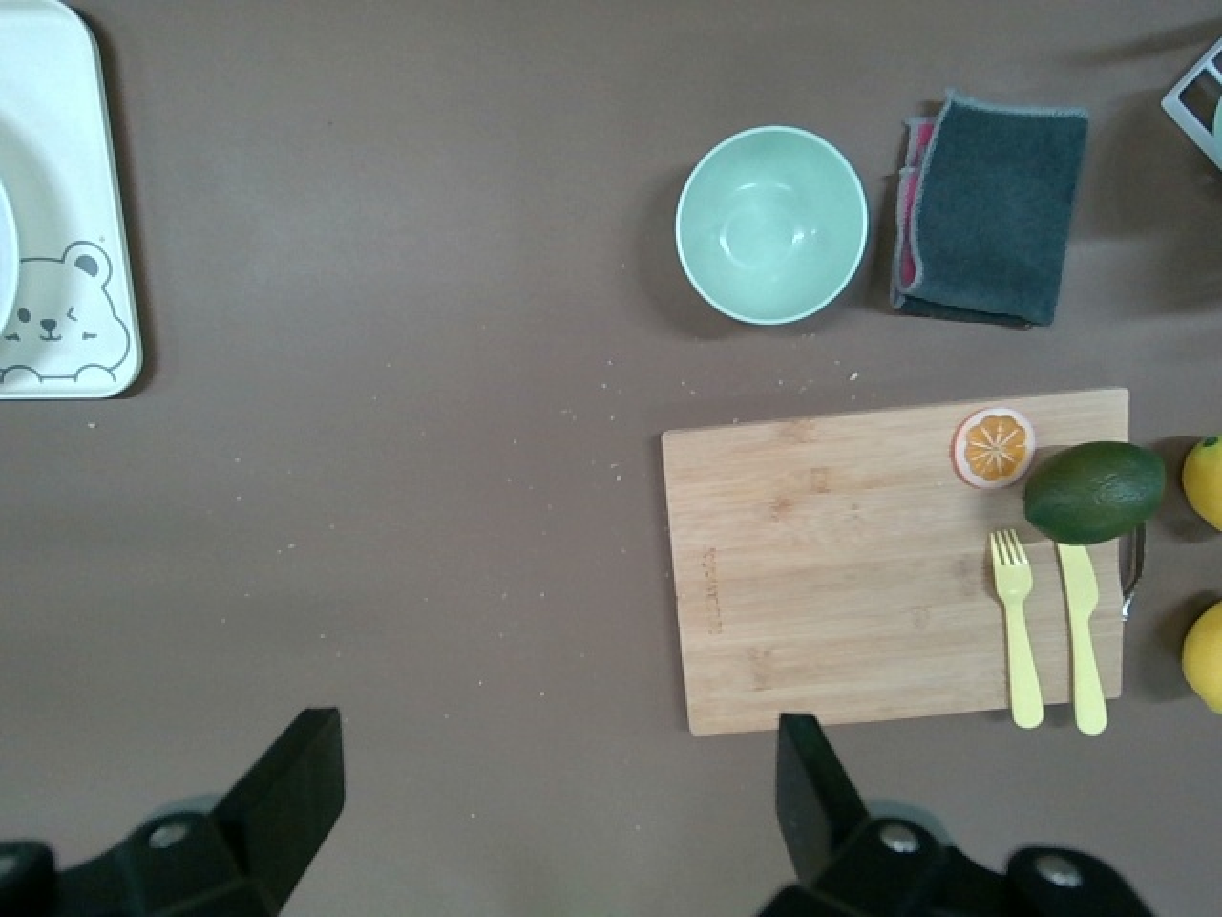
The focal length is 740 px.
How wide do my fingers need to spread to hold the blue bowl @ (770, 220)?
Somewhere near 11.9 centimetres.
